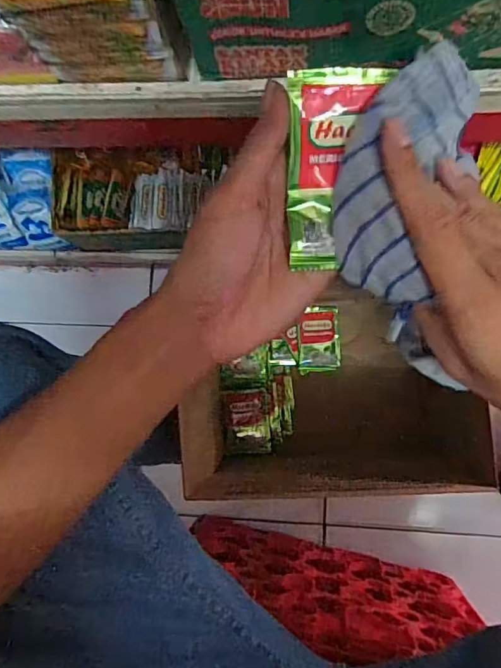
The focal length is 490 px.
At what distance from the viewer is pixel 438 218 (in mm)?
224

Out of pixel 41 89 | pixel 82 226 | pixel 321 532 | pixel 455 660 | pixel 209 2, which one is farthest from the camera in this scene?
pixel 321 532

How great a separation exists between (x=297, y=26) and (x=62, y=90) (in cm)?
16.2

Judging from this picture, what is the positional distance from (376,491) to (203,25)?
0.43 m

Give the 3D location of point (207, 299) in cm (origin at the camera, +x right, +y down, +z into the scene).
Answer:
(-2.1, -1.7, 24.4)

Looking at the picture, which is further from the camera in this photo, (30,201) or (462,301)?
(30,201)

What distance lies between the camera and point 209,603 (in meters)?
0.38

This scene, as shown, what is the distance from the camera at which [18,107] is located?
13.23 inches

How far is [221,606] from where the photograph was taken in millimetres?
388

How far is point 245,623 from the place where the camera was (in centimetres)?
39.0

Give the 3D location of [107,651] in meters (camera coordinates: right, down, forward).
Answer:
(-0.092, 0.205, 0.320)

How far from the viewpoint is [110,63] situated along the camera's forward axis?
1.002 feet

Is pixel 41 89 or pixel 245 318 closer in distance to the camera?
pixel 245 318

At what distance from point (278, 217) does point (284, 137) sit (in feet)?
0.14

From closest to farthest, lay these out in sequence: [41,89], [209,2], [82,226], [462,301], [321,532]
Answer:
[462,301]
[209,2]
[41,89]
[82,226]
[321,532]

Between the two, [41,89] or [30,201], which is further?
[30,201]

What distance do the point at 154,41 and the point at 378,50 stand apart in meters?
0.13

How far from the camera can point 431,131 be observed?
0.808ft

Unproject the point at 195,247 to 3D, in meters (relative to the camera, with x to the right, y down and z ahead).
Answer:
(-0.027, -0.042, 0.241)

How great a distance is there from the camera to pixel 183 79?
1.039ft

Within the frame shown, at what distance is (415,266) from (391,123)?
0.07 metres

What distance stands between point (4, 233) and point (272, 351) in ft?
1.47

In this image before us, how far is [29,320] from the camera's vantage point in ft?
3.04
